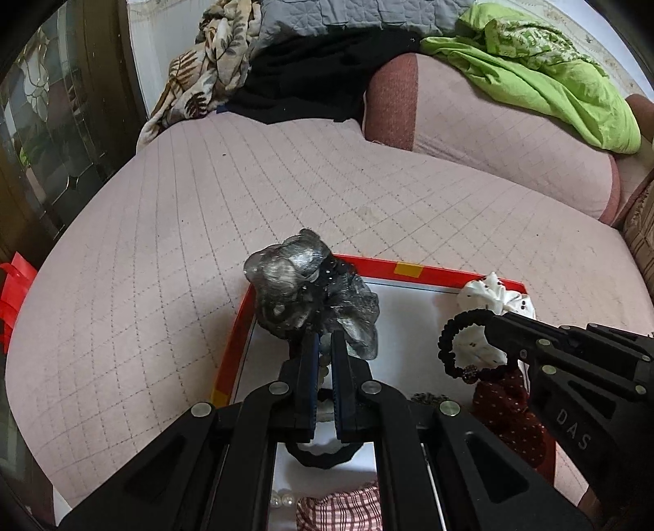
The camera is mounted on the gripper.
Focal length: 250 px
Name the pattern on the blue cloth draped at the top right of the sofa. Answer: The cloth at the top right is bright green, not blue, with a leafy-looking pattern on part of it.
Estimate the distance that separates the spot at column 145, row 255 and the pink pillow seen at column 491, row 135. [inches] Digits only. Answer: 24.8
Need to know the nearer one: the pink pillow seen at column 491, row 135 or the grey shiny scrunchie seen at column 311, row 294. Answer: grey shiny scrunchie
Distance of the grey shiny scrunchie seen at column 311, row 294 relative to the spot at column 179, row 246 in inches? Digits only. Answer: 7.5
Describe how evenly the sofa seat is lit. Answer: The seat is lit fairly evenly by soft light, without harsh shadows.
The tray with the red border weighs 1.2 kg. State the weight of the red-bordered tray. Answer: 1.2 kg
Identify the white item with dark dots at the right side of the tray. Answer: A white scrunchie
